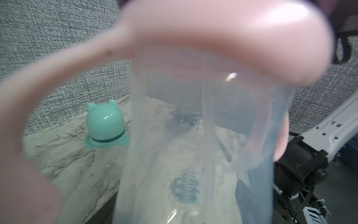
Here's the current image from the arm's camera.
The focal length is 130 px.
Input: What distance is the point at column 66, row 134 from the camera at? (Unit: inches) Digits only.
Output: 15.9
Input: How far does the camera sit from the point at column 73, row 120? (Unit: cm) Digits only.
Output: 46.3
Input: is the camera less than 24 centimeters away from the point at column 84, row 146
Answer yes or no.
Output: no
